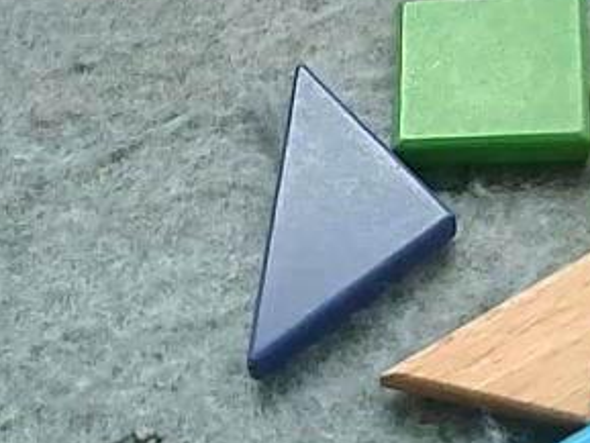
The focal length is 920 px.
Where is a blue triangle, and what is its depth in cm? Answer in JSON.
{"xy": [354, 217], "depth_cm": 16.8}
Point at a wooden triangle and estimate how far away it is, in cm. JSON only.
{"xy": [527, 360], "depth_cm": 15.1}
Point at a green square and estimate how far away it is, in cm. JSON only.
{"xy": [495, 82], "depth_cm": 17.0}
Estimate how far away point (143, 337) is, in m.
0.181
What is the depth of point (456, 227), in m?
0.165
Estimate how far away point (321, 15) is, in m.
0.198
